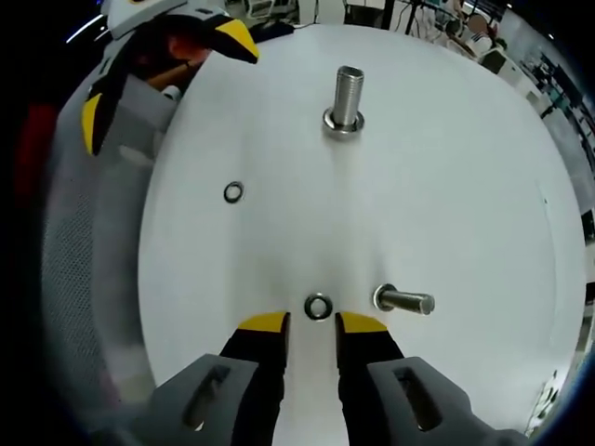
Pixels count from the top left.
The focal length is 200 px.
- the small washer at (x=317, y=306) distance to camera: 5 inches
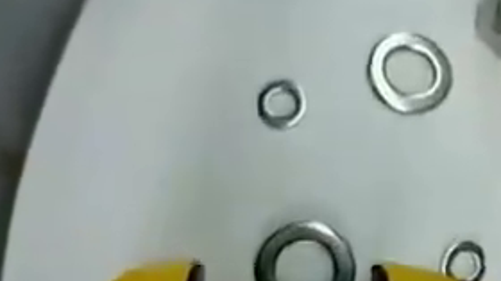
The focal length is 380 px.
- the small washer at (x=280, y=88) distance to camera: 6 inches
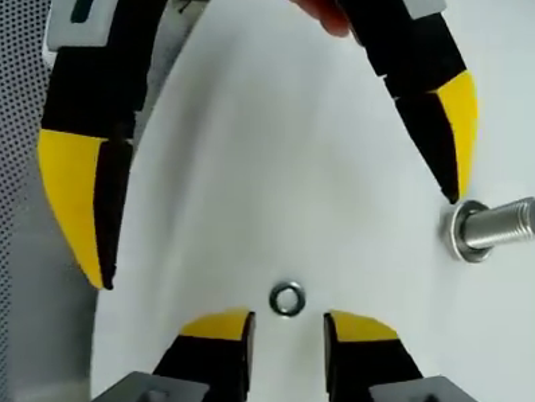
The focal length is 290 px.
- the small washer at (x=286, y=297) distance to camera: 6 inches
